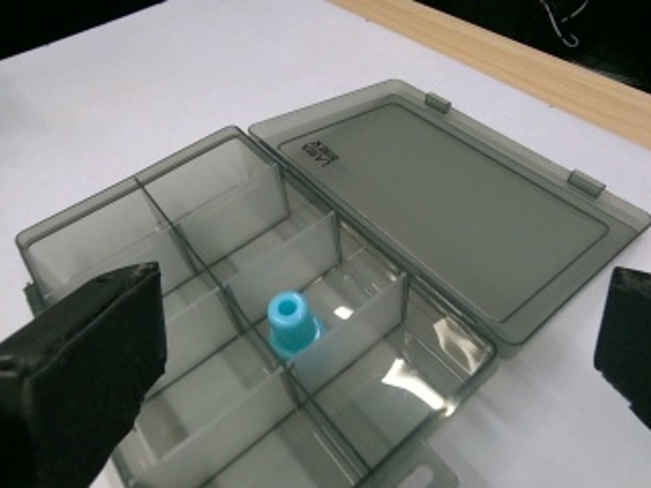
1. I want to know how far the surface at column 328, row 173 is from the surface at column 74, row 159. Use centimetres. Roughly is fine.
20 cm.
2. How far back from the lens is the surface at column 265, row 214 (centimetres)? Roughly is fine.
26 cm.
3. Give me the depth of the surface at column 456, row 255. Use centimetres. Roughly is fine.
24 cm.
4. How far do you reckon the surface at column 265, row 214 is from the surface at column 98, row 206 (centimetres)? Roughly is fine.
9 cm.
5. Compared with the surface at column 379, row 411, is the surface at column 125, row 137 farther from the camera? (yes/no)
Yes.
